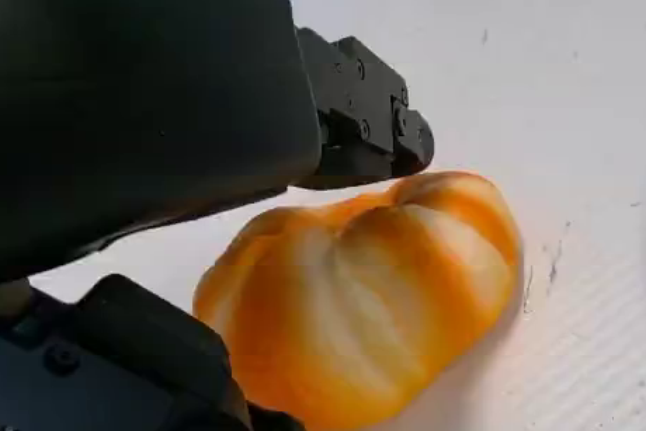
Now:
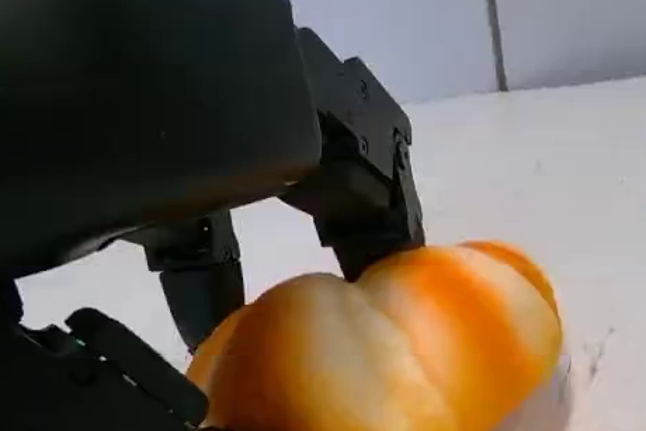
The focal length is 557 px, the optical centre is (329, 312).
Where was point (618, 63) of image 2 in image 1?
out of view
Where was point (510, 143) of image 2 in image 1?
[457, 11]
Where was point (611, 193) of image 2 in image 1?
[564, 60]
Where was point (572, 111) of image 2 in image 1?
out of view
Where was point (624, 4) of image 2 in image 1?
out of view
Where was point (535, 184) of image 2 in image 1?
[486, 60]
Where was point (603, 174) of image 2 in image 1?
[554, 37]
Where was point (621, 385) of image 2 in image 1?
[577, 284]
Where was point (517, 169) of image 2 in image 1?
[466, 43]
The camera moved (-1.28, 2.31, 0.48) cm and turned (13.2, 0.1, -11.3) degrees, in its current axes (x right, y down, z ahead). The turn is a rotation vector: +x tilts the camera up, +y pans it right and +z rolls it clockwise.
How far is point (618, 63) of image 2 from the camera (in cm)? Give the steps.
In image 1: out of view, so can't triangulate
Depth: about 36.4 cm
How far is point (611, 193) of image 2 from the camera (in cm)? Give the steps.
In image 1: (564, 60)
Lens distortion: small
Without the rotation = (564, 60) rotated by (-13.2, -0.1, 11.3) degrees = (578, 248)
Disparity in y = 248 - 193 = 55 px
Pixels from centre = 248 - 312 = -64 px
Depth = (focal length * move down - pixels from centre * move ahead) / disparity = (557 * 2.31 - (-64) * 0.48) / 55 = (1286.67 - (-30.72)) / 55 = 1317.39 / 55 = 24.0 cm
